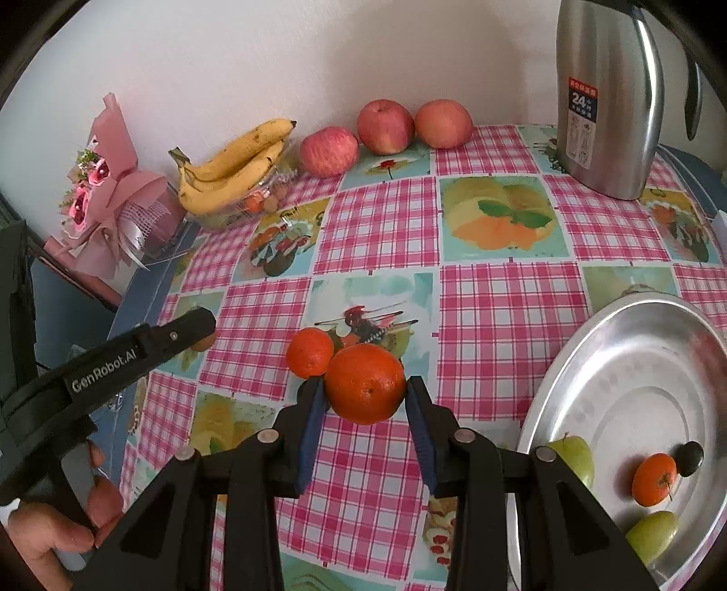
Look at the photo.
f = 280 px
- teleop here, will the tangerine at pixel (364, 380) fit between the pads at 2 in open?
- Yes
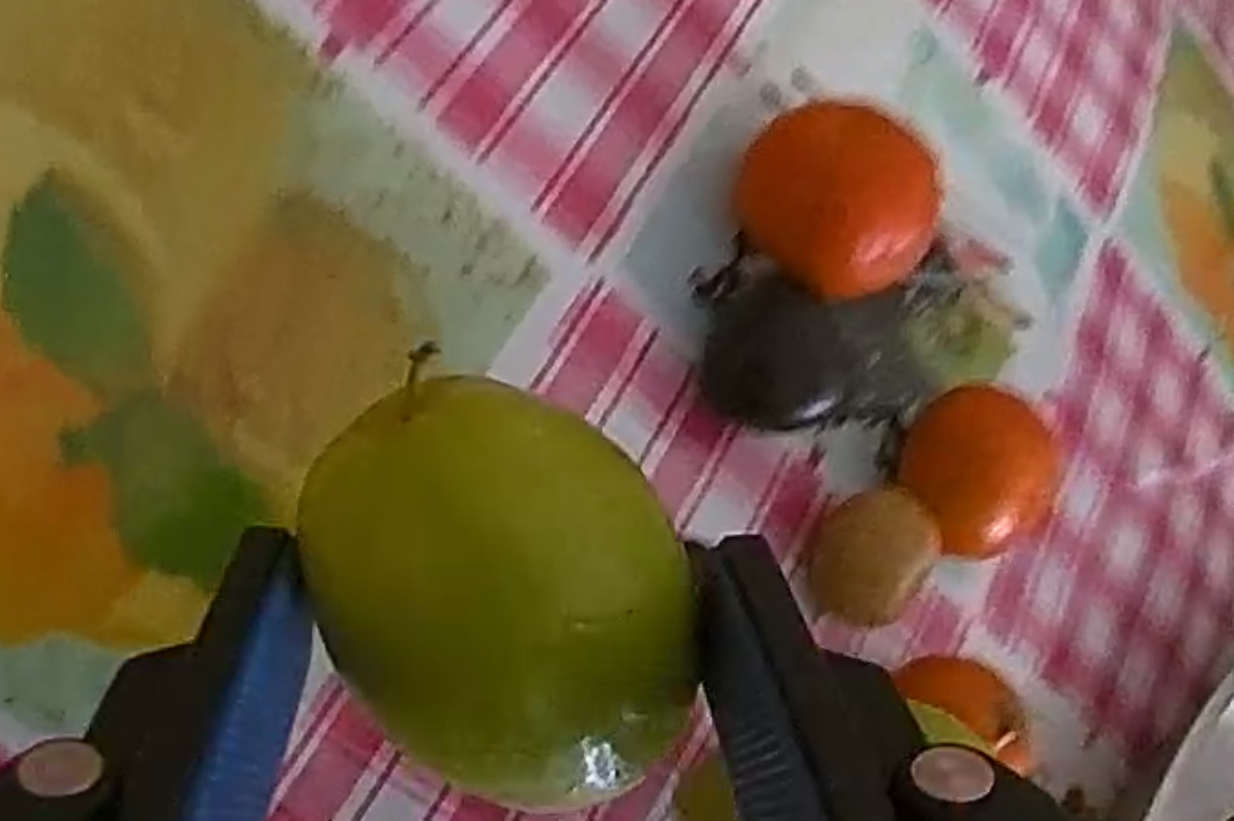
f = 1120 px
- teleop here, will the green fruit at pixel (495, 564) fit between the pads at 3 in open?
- Yes
